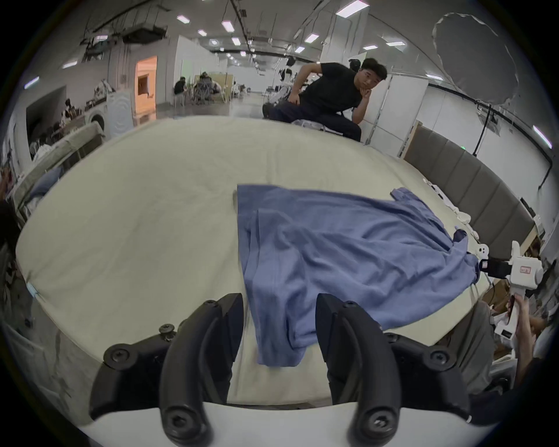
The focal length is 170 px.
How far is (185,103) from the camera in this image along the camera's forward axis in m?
4.153

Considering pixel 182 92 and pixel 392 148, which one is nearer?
pixel 392 148

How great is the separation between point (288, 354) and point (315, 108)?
5.104 ft

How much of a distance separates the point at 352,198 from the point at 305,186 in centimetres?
10.5

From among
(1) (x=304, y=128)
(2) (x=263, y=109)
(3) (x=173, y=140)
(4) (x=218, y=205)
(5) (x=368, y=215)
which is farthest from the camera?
(2) (x=263, y=109)

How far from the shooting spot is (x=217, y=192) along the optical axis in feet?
0.919

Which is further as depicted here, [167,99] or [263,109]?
[167,99]

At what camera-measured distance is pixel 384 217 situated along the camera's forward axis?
30.8 cm

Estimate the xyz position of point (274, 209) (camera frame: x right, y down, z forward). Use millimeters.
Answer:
(-9, -22, 254)

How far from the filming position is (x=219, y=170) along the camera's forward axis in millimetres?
339

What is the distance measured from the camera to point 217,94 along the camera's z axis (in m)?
4.503

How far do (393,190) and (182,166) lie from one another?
1.956ft

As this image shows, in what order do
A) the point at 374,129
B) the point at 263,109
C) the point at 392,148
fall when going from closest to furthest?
the point at 392,148 < the point at 374,129 < the point at 263,109

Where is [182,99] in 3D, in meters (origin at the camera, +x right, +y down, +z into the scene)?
(-3.377, -4.352, 4.034)

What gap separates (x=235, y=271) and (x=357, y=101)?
1.543m

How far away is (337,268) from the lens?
19.4 centimetres

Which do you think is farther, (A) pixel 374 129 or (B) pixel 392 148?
(A) pixel 374 129

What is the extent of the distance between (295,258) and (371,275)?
107mm

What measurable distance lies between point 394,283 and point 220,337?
0.226 metres

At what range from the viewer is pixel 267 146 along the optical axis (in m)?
0.502

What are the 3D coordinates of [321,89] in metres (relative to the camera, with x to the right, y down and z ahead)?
(0.346, -1.124, 1.049)

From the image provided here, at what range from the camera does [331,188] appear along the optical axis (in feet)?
1.209

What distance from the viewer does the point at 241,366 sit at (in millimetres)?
112
